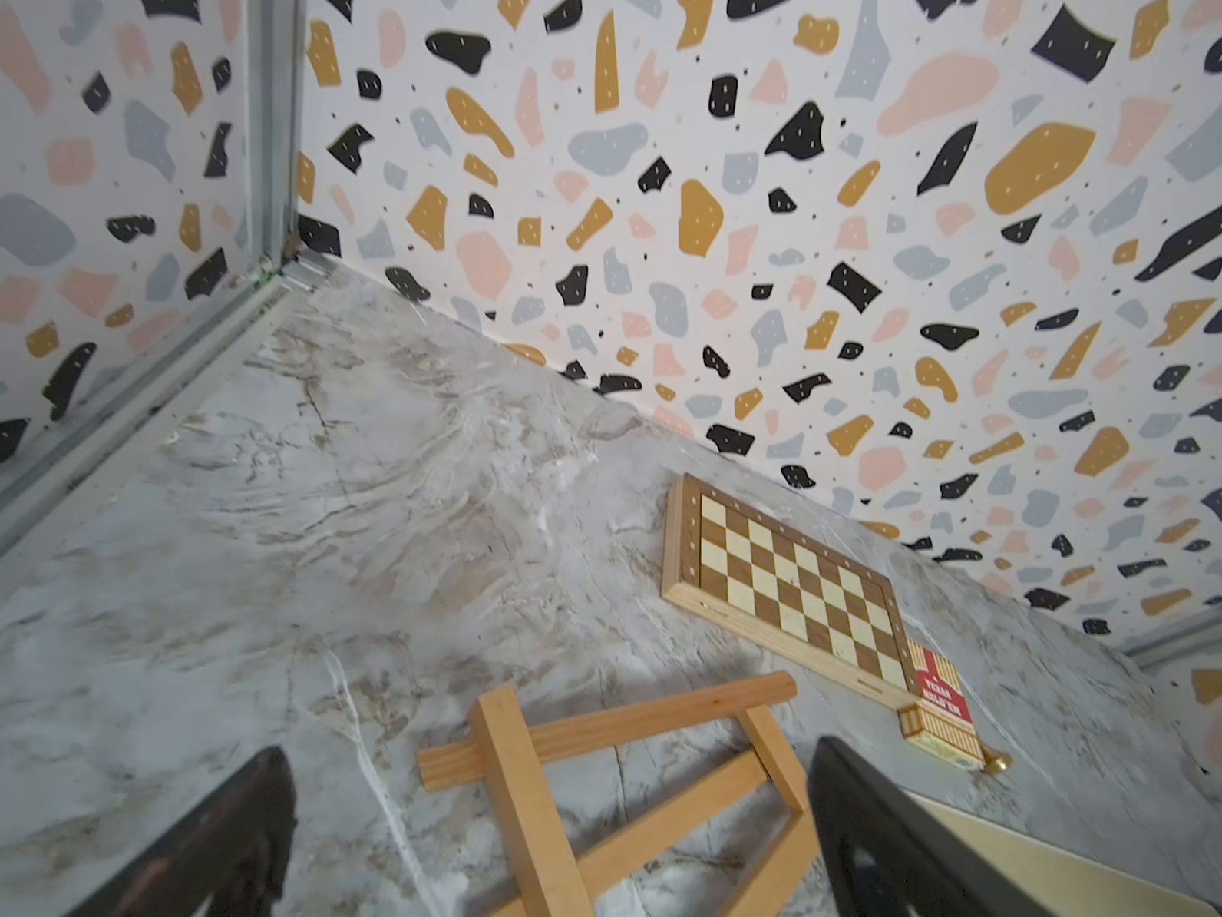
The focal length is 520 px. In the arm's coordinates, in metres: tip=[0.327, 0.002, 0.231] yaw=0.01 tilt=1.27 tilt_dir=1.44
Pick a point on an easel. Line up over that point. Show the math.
Easel: at (527, 801)
Where the gripper would land: (368, 906)
Gap right in the image ≈ 0.060 m
Gap up in the image ≈ 0.036 m
Image right, in the arm's axes = (cos(yaw), sin(yaw)) = (cos(0.01), sin(0.01)) = (1.000, 0.010)
Image up, in the arm's axes = (-sin(yaw), cos(yaw)) = (-0.010, 1.000)
Move = gap right · image right + gap up · image up = 0.060 · (1.000, 0.010) + 0.036 · (-0.010, 1.000) = (0.060, 0.037) m
New position = tip + move = (0.327, 0.002) + (0.060, 0.037) = (0.387, 0.039) m
Distance to move = √(0.060² + 0.037²) = 0.070 m
Already lined up (within 0.02 m)? 0.070 ≥ 0.02, so no
